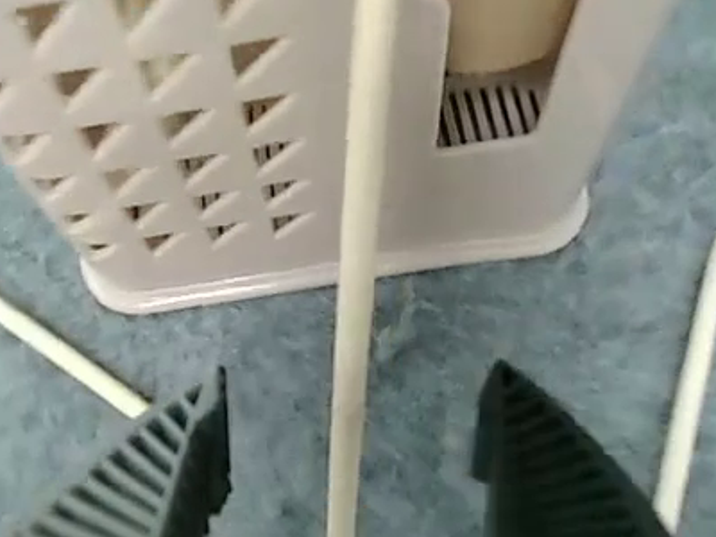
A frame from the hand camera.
In this picture, how far from the camera is point (247, 163) (cm)?
=> Around 18.6 centimeters.
which is nearer, the basket at pixel (190, 93) or point (446, 511)
=> The basket at pixel (190, 93) is closer.
Is point (244, 224) out past 9 centimeters from the camera?
=> Yes
Given 30 centimeters, is point (561, 237) nearer the camera than that?
=> Yes
What's the distance from my viewpoint to point (34, 349) (cm)?
=> Maybe 21.3 centimeters.
